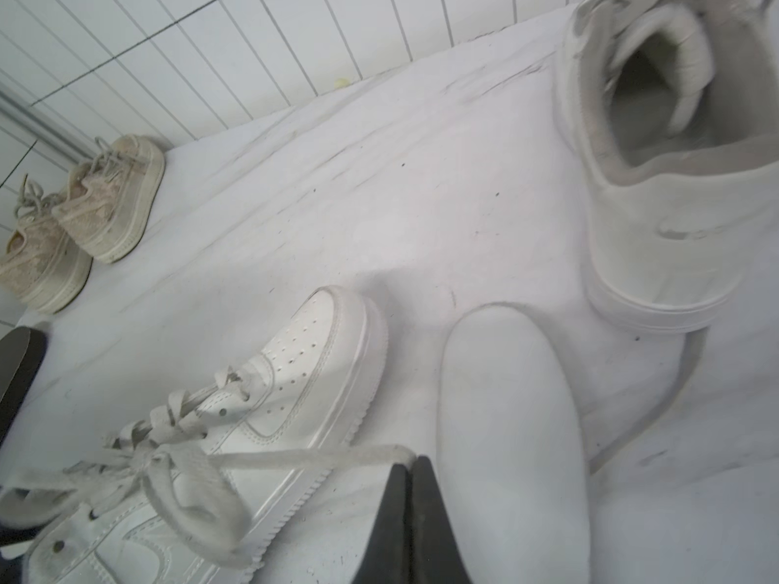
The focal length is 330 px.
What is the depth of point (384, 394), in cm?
24.4
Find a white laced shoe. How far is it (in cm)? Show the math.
Position in the image: (170, 512)
Endpoints: (170, 395), (264, 549)
Apparent span = sqrt((264 - 170)^2 + (549 - 395)^2) = 180 px
True span ≈ 10.1 cm
Depth = focal length * true span / apparent span = 330 * 10.1 / 180 = 18.5 cm
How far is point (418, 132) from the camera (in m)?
0.37
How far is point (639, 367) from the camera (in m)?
0.20
